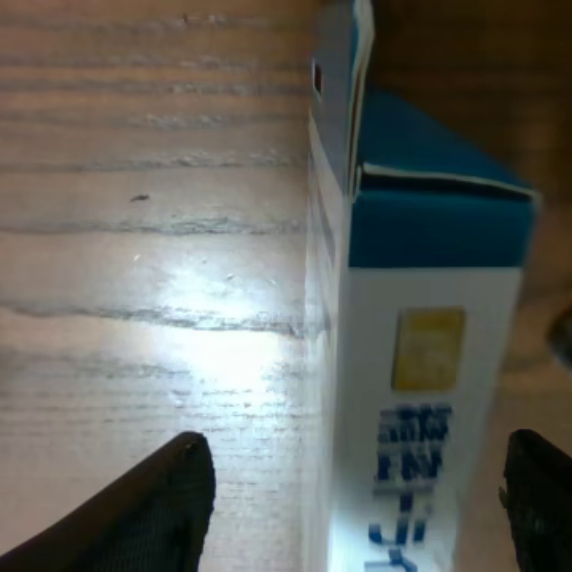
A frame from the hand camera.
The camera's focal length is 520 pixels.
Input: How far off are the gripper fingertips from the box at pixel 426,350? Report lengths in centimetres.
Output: approx 4.5 centimetres
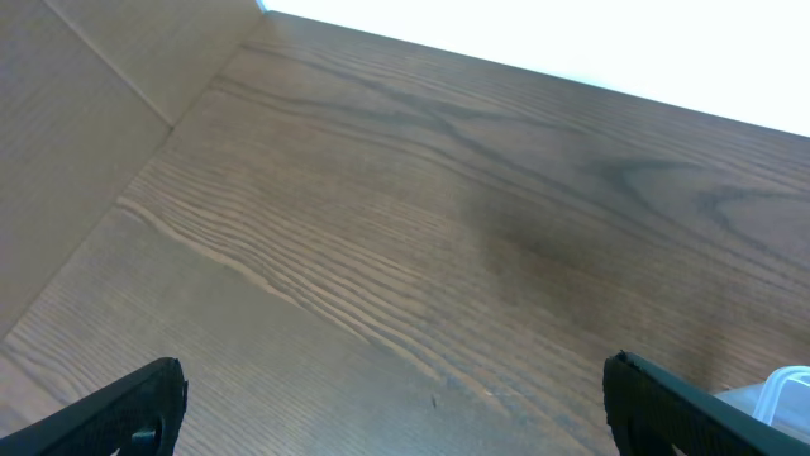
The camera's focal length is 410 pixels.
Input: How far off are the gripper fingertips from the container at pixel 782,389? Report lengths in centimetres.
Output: approx 25.3 centimetres
